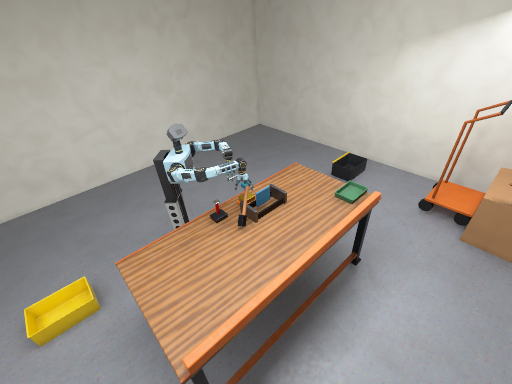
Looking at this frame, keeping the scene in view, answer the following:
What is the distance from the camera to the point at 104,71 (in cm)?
374.3

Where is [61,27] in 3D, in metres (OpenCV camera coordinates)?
(-2.547, -2.154, 3.251)

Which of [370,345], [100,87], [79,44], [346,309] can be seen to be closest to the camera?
[370,345]

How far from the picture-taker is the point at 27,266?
9.602 ft

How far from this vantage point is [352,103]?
4.289 meters

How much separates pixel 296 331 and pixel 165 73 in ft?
14.399

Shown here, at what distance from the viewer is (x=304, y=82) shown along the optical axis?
4.825 metres

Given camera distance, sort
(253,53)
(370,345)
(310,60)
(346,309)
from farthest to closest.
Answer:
(253,53)
(310,60)
(346,309)
(370,345)

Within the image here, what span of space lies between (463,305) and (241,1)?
5.716m

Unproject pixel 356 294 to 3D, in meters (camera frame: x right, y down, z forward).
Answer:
(0.965, 0.985, 2.385)

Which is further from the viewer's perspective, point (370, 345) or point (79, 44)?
point (79, 44)

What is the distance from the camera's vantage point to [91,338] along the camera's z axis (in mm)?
2200

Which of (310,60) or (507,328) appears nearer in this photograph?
(507,328)

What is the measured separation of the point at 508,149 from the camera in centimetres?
306.4

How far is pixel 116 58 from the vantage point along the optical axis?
377.9cm

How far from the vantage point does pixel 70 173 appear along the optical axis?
13.016ft

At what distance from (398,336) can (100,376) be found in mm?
2423

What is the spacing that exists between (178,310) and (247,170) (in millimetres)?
3181

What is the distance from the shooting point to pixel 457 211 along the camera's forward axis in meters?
2.954

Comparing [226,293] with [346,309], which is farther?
[346,309]

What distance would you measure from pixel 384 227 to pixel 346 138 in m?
2.146

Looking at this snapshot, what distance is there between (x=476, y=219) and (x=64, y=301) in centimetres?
433.4

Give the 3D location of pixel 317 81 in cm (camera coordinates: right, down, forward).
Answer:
(114.1, -205.1, 460.7)
